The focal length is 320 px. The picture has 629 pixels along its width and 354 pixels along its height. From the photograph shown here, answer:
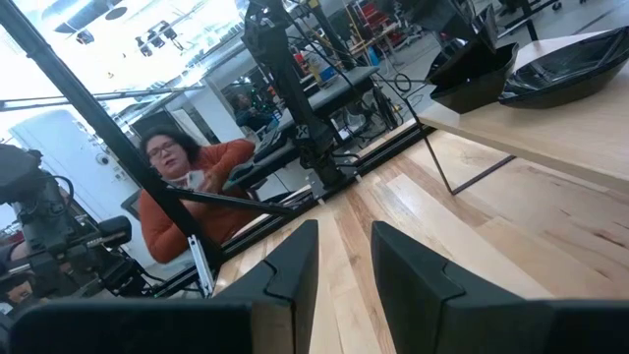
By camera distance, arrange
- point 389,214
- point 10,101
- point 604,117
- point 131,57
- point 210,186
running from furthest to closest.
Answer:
point 131,57 → point 10,101 → point 210,186 → point 389,214 → point 604,117

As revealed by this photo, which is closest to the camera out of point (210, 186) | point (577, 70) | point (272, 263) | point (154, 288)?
point (272, 263)

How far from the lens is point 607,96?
0.253 meters

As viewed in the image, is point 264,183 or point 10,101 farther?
point 10,101

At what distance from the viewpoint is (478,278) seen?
0.219ft

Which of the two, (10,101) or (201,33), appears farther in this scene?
(201,33)

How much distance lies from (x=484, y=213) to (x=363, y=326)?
229 millimetres

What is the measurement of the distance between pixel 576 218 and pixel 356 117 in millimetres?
3402

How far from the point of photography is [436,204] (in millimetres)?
531

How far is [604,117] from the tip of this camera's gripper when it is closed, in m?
0.245

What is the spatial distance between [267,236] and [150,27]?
162.93 inches

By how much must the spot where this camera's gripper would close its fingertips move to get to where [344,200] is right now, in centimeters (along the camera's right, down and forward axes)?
(5.5, 3.1, 64.2)

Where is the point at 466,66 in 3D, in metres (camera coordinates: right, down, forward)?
(0.174, -0.131, 0.369)

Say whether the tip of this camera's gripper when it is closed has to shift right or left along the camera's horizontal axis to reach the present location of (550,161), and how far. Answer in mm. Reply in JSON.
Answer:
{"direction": "right", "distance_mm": 162}

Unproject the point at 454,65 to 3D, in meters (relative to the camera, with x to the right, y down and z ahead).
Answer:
(0.161, -0.132, 0.371)

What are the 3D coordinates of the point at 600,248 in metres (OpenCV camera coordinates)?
(0.282, 0.069, 0.315)

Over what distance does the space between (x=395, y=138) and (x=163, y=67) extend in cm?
404.9

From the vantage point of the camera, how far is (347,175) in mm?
807

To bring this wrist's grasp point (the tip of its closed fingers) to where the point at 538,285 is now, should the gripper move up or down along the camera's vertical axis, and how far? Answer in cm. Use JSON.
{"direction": "down", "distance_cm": 8.9}

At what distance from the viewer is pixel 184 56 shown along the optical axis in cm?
407.1

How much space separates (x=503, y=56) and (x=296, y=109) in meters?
0.429

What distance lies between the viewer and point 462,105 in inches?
14.87

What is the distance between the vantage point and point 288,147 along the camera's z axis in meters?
1.268

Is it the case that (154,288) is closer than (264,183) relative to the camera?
Yes

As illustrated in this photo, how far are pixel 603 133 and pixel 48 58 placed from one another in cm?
86.1

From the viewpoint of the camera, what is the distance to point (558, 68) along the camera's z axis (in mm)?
291

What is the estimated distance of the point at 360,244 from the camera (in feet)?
1.824
